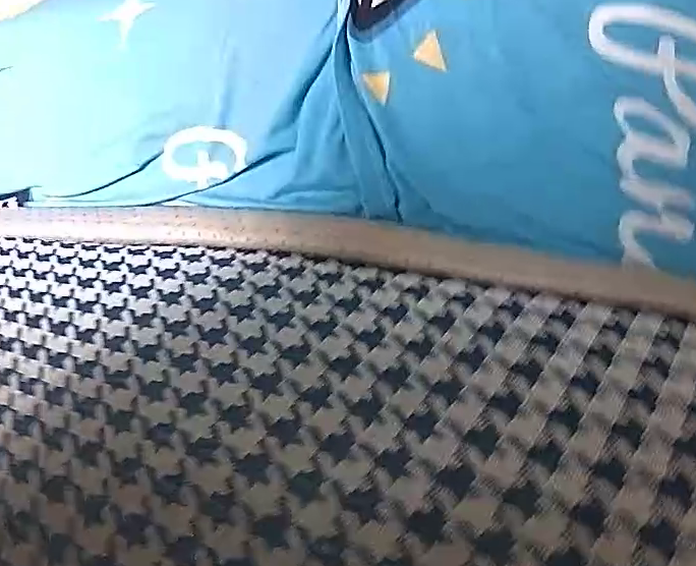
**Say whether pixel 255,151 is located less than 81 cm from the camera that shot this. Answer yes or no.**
Yes.

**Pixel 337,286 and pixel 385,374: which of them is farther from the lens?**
Pixel 337,286 sits farther back.

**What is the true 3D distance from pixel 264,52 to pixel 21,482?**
approx 27.9 cm

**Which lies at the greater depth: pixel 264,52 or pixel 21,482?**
Pixel 264,52 is further away.

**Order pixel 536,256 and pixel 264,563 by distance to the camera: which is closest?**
Looks like pixel 264,563.

